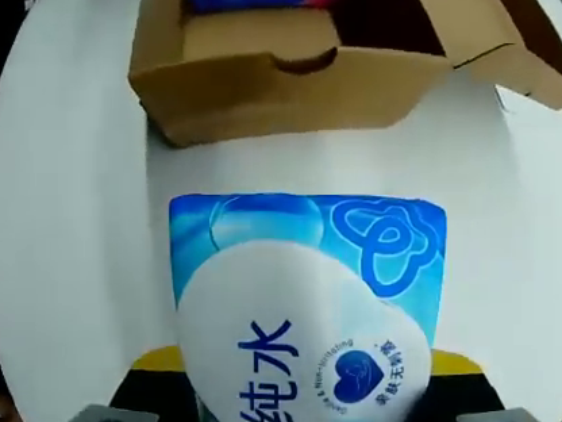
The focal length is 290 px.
Are the camera and the spot at pixel column 297, row 202 separated by more than 50 millimetres? Yes or no?
Answer:
Yes.
Which of the two, the spot at pixel column 427, row 18 or the spot at pixel column 81, row 227, is further from the camera?
Answer:
The spot at pixel column 81, row 227.
Would you say the spot at pixel column 179, row 27 or the spot at pixel column 247, row 350 is farther from the camera?
Answer:
The spot at pixel column 179, row 27.
At what distance from the camera does the spot at pixel column 218, row 179 appear?
Answer:
About 188 millimetres.
What's the range from the camera to the spot at pixel column 488, row 168?
Answer:
About 203 millimetres.
How far apart, point to point, are the spot at pixel column 297, row 202 and the spot at pixel column 218, row 179?
Answer:
About 125 millimetres.
What's the 3D distance the spot at pixel column 247, row 350 to the spot at pixel column 488, row 168?
Answer:
About 248 millimetres.
